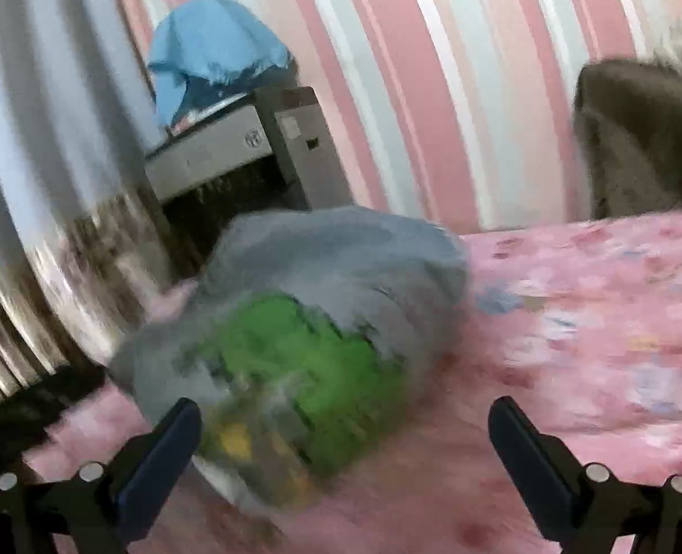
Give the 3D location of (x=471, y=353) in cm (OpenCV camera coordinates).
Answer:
(10.5, 6.0, 26.1)

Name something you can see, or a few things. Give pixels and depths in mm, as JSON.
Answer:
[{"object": "bedspread", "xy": [626, 322], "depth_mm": 215}]

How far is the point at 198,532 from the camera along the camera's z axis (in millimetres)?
184

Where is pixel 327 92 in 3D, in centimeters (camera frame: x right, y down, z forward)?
(-3.6, -48.4, 82.4)

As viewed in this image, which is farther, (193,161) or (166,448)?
(193,161)

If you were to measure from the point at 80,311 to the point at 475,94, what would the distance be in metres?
1.03

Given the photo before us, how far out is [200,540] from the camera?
17.7 cm

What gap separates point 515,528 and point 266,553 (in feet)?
0.48

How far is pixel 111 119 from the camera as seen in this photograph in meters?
0.77

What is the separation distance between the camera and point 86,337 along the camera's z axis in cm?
63.1

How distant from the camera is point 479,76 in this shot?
0.68 meters

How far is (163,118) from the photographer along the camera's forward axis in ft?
2.44

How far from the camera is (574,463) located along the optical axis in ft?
0.21

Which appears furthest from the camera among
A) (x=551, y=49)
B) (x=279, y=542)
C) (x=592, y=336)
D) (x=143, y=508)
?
(x=551, y=49)

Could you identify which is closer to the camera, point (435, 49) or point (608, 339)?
point (608, 339)

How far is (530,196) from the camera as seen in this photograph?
79.9 cm

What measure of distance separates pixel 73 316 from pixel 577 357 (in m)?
0.87

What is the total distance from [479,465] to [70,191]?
2.987 feet
